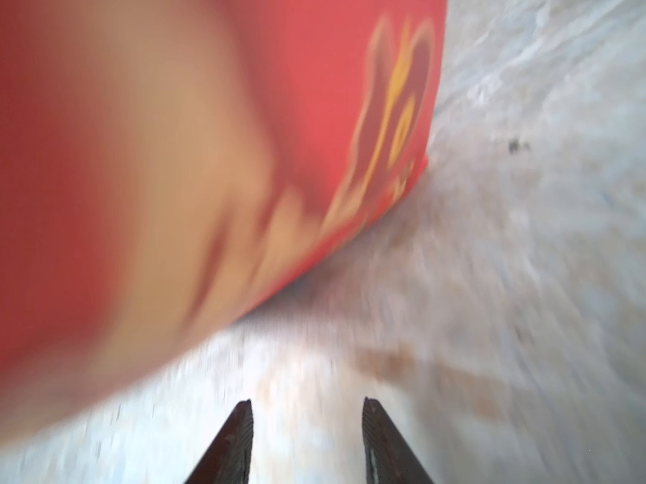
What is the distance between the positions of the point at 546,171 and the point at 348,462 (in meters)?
0.147

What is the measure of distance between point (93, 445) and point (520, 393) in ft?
0.955

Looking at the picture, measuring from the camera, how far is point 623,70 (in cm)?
13.7

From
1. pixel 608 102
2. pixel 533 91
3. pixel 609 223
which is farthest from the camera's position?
pixel 533 91

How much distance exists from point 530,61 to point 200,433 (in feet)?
0.907

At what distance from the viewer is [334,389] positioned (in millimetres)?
126

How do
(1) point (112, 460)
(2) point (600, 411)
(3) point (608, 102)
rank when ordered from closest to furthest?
(2) point (600, 411), (3) point (608, 102), (1) point (112, 460)

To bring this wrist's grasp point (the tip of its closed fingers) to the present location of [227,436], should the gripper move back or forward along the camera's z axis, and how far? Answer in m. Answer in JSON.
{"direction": "back", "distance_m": 0.019}

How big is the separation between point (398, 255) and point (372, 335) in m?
0.042

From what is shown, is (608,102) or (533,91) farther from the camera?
(533,91)

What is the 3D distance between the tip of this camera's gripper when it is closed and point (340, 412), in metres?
0.036

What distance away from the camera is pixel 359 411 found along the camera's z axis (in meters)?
0.116

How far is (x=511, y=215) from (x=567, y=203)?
0.062ft

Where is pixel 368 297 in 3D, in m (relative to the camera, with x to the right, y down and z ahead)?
(0.023, 0.028, 0.142)

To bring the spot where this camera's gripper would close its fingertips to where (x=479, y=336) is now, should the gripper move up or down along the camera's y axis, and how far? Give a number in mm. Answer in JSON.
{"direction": "up", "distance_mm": 21}

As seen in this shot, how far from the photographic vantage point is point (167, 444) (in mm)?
159

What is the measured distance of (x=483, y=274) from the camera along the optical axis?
4.75 inches

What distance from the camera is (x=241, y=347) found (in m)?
0.169

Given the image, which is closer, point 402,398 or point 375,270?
point 402,398

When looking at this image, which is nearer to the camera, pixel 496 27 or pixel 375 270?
pixel 375 270

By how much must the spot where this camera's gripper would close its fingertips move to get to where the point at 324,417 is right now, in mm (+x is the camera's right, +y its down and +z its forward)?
(8, 20, 31)

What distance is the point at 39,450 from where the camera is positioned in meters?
0.234

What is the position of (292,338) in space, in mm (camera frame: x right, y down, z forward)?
(-18, 52, 152)

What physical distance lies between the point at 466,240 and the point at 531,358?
0.052 meters

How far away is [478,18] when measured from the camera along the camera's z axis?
0.700 ft

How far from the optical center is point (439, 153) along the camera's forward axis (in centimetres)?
16.7

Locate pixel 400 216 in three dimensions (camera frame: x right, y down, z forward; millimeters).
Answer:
(43, -12, 158)
